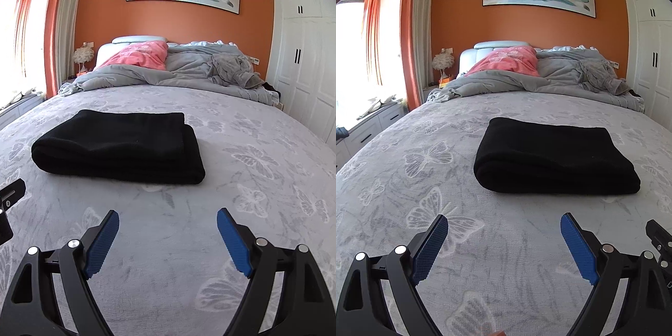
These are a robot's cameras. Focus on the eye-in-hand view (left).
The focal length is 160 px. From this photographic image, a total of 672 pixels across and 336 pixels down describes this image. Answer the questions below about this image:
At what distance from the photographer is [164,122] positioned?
1.037 feet

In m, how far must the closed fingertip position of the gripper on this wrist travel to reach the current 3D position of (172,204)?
0.093

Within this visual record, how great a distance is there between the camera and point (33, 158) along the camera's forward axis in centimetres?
21.0

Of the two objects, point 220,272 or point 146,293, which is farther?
point 220,272

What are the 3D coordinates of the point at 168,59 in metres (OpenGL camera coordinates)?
(0.009, 0.944, -1.154)

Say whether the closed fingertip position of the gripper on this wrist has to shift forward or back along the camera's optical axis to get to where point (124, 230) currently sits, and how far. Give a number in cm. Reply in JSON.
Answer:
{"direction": "forward", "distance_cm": 5.2}

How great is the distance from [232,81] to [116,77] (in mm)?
880

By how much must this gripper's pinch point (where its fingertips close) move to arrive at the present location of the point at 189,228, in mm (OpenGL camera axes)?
(27, -41, -62)

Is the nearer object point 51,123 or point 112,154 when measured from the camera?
point 112,154

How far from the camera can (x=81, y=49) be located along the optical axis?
1385mm

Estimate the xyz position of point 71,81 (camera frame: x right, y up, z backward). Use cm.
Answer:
(-119.4, 107.0, -148.7)

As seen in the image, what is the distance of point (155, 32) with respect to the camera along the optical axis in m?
1.406

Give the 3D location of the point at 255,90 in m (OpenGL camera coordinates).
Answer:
(0.698, 0.612, -1.017)

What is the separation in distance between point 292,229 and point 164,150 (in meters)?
0.248

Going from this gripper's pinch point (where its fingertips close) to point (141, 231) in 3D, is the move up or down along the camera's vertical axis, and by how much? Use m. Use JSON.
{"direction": "down", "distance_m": 0.042}

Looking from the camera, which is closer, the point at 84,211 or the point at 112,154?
the point at 84,211

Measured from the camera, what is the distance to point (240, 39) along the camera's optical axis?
1.423 meters

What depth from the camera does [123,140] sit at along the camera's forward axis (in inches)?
10.18

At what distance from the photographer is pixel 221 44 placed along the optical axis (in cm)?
134.2

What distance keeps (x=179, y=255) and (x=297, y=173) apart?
36.4 cm

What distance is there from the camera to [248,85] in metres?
1.016

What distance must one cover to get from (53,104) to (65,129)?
558mm

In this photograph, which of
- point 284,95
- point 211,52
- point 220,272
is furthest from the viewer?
point 284,95

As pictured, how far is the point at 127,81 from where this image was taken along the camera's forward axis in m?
0.911

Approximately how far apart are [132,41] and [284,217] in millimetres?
1982

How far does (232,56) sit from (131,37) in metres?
1.156

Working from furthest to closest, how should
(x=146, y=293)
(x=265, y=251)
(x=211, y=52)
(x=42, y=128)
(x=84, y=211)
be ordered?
(x=211, y=52) > (x=42, y=128) > (x=84, y=211) > (x=146, y=293) > (x=265, y=251)
